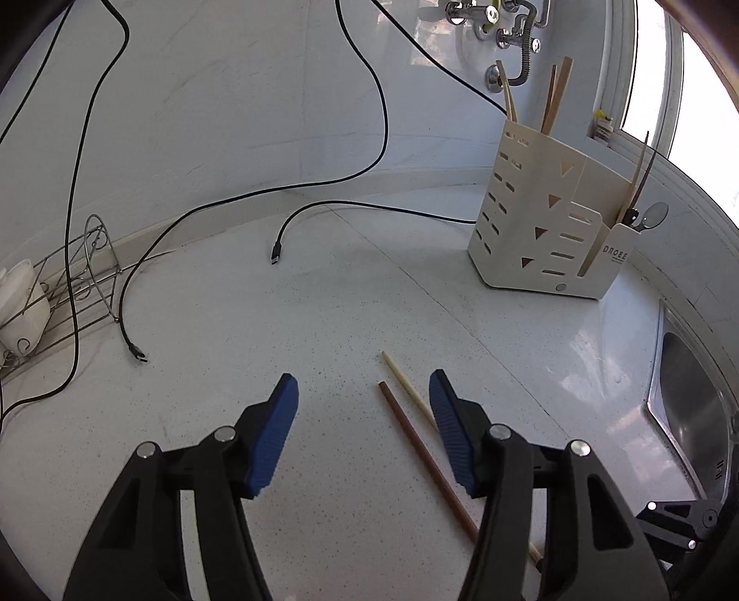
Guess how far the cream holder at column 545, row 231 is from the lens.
0.226 m

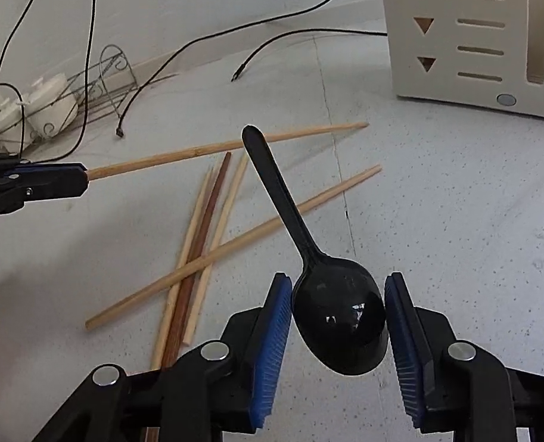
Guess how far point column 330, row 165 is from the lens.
0.276 m

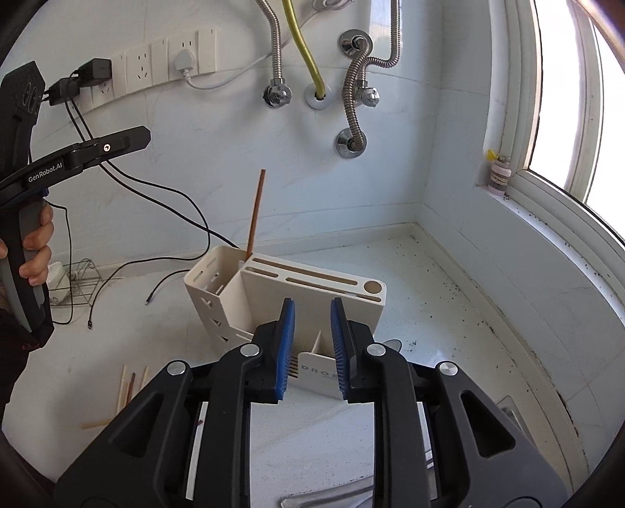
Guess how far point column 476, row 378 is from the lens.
0.282 m

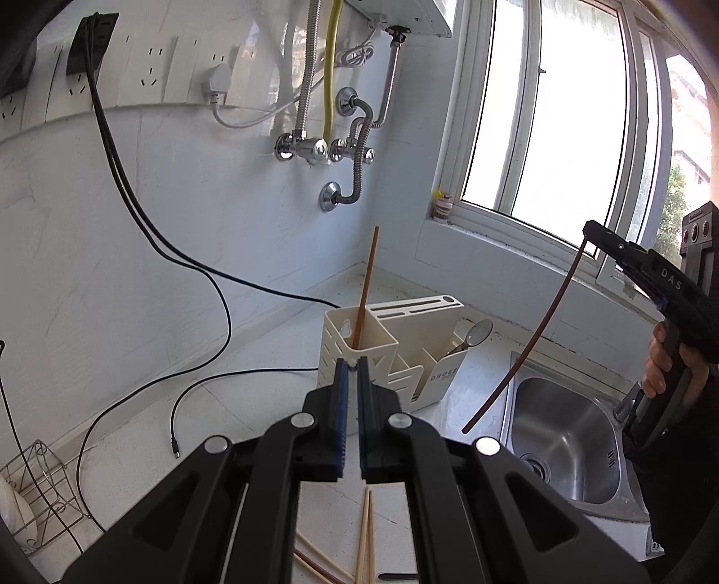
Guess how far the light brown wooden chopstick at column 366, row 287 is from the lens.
0.336 m

